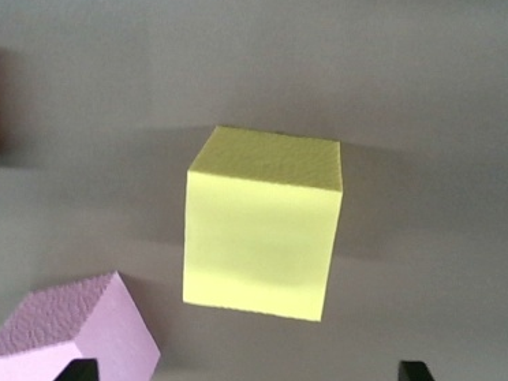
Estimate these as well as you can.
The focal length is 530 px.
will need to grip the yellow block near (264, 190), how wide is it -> 0.060 m
